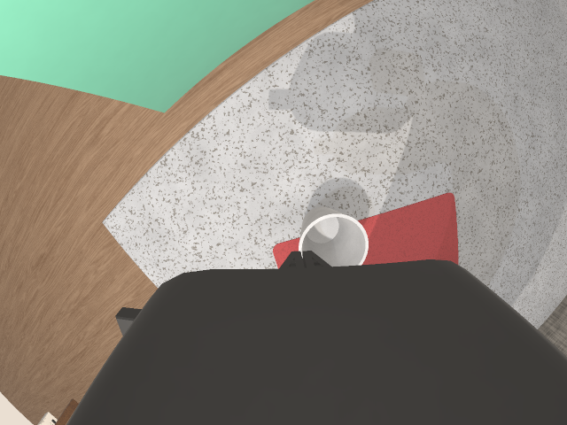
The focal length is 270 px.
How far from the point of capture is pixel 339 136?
0.295 m

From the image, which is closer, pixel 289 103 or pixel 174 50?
pixel 289 103

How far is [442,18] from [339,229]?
325 millimetres

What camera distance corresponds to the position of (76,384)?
52.91 inches

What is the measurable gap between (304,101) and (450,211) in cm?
23.7

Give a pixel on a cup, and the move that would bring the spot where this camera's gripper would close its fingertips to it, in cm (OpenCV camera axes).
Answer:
[334, 237], offset (5.2, 1.0, 19.1)

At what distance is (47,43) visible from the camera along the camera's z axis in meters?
0.268

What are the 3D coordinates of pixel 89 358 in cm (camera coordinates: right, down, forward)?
(-125.1, 94.2, 126.4)

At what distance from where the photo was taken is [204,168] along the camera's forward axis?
29.9 cm

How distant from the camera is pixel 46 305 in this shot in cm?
117.2

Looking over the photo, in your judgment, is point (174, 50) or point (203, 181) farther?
point (174, 50)

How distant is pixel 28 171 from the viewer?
38.80 inches

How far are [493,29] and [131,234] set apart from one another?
60.3cm

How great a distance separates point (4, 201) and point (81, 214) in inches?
28.11

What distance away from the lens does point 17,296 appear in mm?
1162

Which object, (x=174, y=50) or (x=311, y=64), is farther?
(x=174, y=50)

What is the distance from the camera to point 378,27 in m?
0.263

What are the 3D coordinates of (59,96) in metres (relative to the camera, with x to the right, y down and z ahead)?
(-1.079, -0.558, 0.912)
